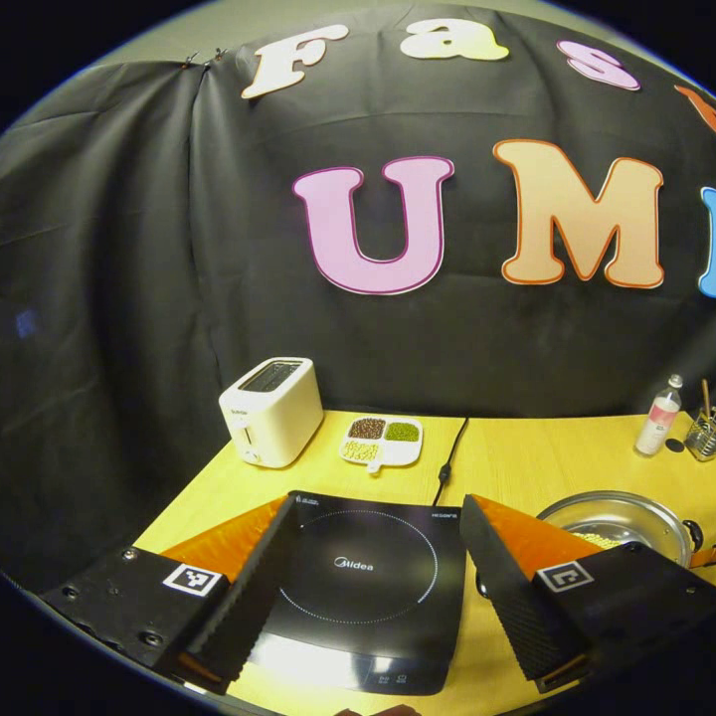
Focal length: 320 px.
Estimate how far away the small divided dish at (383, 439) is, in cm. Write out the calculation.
Physical size ≈ 15.7 cm
Edges: (340, 445), (421, 445)
Apparent size = 421 - 340 = 81 px
Distance from the camera = focal length · physical size / apparent size = 320 · 15.7 / 81 = 62.0 cm
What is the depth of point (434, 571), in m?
0.289
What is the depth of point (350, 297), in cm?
60.9
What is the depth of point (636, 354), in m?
0.499
